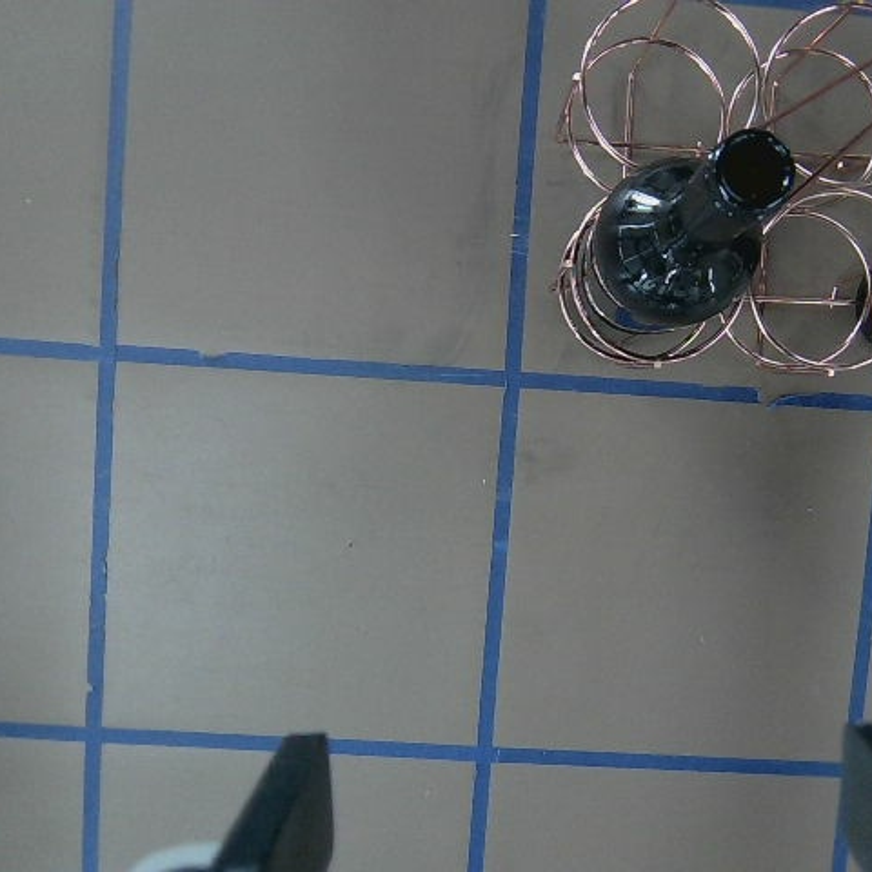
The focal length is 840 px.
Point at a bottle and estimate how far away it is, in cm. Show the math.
Position in the image: (678, 237)
Edge pixels: (674, 159), (728, 304)
Size in pixels = sqrt((728 - 674)^2 + (304 - 159)^2) = 155 px
Actual size: about 6.4 cm
Depth = focal length * actual size / size in pixels = 840 * 6.4 / 155 = 34.7 cm
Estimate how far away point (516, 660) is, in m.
0.532
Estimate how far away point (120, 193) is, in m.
0.498
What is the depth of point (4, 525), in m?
0.512
